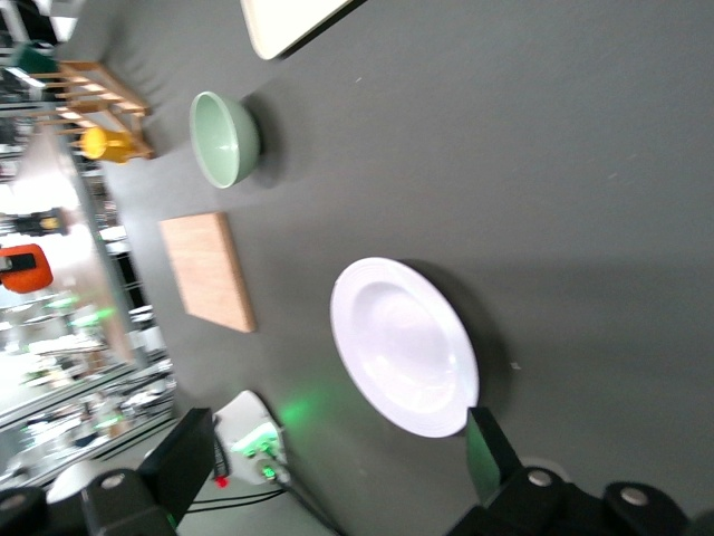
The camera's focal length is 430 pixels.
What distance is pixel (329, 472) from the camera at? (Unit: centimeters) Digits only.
80.1
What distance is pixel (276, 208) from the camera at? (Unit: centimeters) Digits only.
64.9
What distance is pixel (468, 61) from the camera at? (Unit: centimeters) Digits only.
35.9
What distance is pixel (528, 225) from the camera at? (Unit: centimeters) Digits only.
36.5
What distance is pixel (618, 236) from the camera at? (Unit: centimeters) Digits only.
31.6
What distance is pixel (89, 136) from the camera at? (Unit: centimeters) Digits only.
92.8
